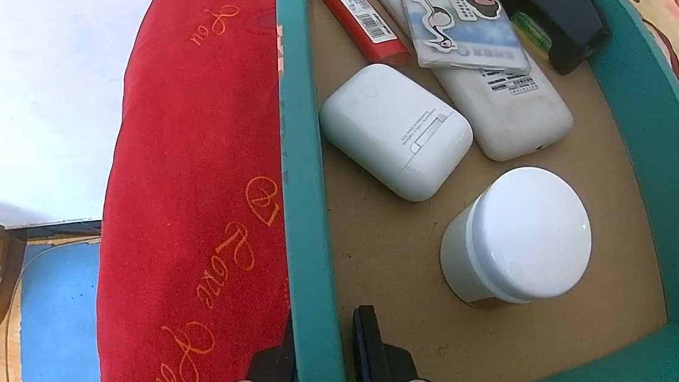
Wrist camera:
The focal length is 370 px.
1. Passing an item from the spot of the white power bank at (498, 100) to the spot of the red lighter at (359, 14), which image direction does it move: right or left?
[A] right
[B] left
B
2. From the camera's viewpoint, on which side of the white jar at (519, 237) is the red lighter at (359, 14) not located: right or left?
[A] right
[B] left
A
